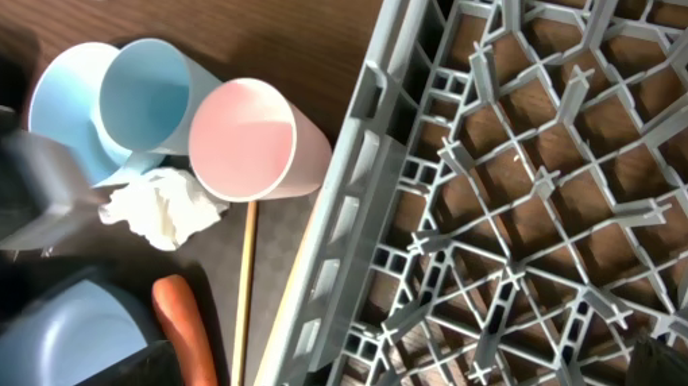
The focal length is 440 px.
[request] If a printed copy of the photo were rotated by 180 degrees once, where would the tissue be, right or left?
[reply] Right.
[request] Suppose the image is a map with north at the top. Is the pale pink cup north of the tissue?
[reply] Yes.
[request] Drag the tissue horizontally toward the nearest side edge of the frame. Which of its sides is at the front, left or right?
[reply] Left.
